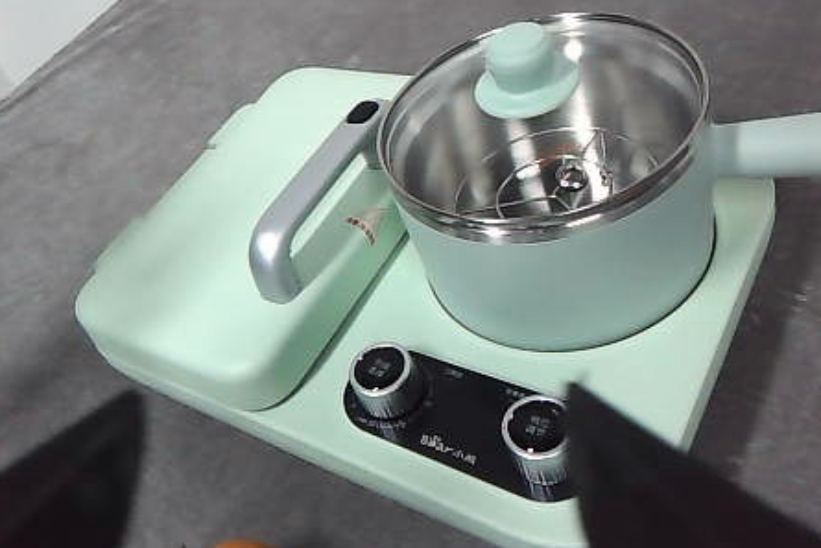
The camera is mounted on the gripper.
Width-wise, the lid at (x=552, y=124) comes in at 0.098 m.
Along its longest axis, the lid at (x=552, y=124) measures 0.150 m.
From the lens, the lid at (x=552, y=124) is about 0.388 m away.
